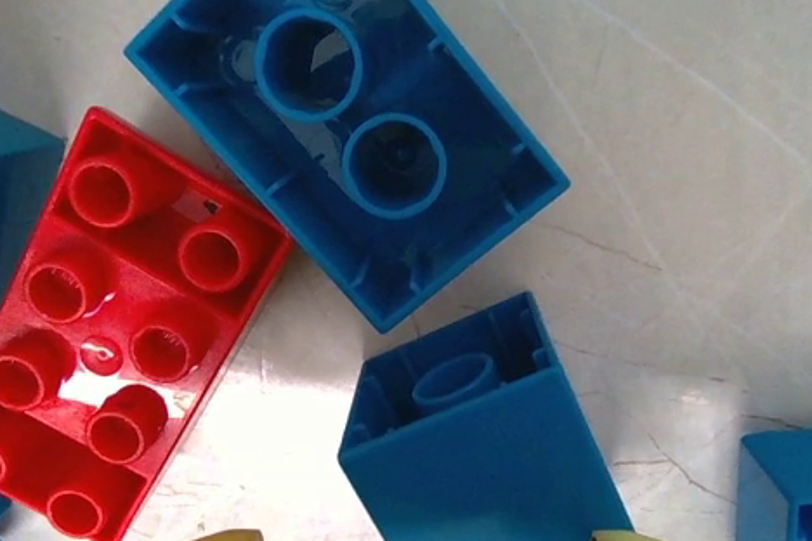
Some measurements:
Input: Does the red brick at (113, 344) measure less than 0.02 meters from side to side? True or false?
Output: False
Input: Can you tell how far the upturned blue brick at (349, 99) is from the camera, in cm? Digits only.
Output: 8.2
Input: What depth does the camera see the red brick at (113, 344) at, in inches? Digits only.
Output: 3.8
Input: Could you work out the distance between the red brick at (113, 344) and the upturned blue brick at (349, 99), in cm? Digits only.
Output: 4.9
